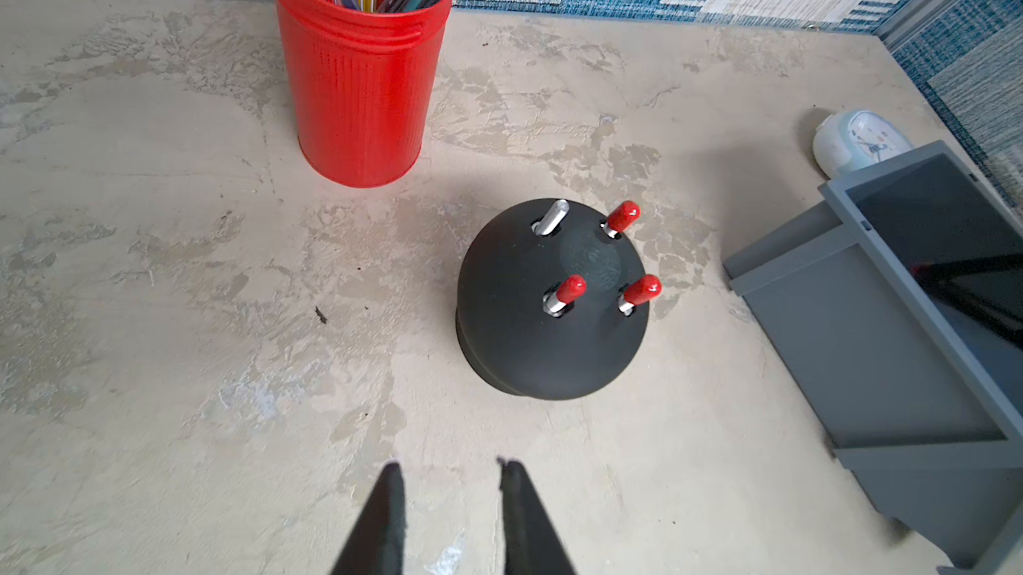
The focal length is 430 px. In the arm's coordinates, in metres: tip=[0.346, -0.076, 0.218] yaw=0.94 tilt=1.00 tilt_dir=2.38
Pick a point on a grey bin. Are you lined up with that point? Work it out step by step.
Grey bin: at (934, 403)
Where the gripper would land if lowered vertically: (394, 497)
Error right in the image ≈ 0.334 m
Error up in the image ≈ 0.047 m
Image right, in the arm's axes = (cos(yaw), sin(yaw)) = (cos(0.94), sin(0.94)) = (0.590, 0.808)
Image up, in the arm's axes = (-sin(yaw), cos(yaw)) = (-0.808, 0.590)
Move = error right · image right + error up · image up = 0.334 · (0.590, 0.808) + 0.047 · (-0.808, 0.590) = (0.159, 0.298) m
Goal = tip + move = (0.346, -0.076) + (0.159, 0.298) = (0.505, 0.222) m
Distance to move = √(0.159² + 0.298²) = 0.338 m
Lined up (within 0.02 m)? 0.338 ≥ 0.02, so no
